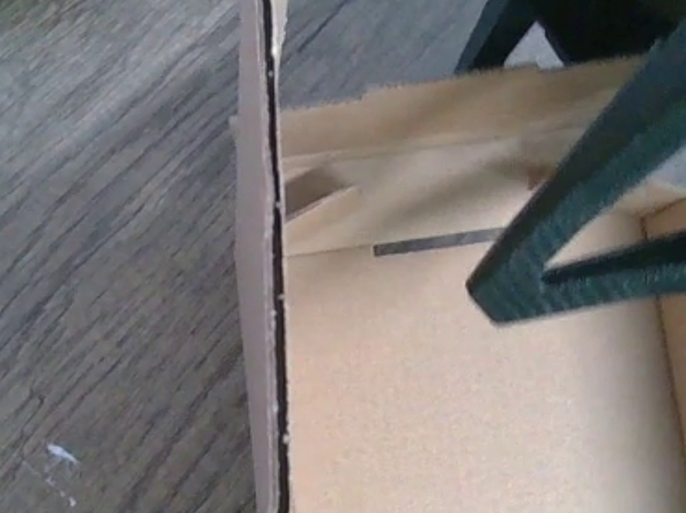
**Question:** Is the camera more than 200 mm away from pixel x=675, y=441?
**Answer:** yes

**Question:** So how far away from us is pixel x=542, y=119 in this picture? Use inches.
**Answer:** 8.2 in

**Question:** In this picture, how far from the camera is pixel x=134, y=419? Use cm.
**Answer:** 25.5 cm

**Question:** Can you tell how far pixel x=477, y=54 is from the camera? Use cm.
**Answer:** 23.4 cm

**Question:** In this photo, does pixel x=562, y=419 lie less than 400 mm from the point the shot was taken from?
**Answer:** yes

